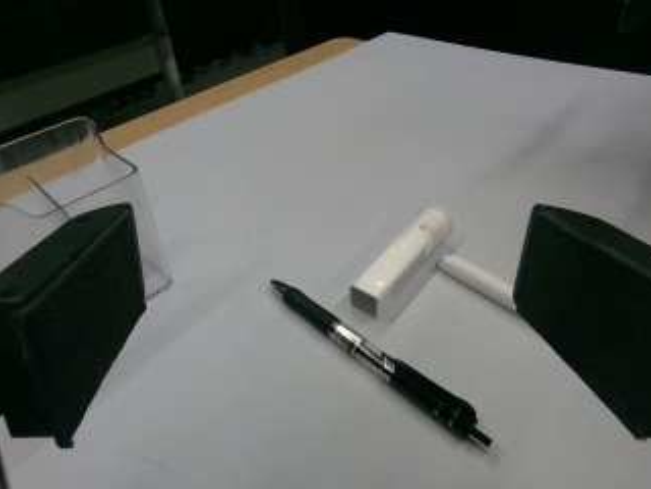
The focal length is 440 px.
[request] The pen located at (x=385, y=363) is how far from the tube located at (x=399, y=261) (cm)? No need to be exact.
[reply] 7 centimeters
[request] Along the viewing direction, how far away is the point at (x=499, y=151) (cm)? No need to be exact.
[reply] 40 centimeters
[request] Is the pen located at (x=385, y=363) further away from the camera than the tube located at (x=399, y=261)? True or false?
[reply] false
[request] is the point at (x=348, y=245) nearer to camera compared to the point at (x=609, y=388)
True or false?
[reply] false
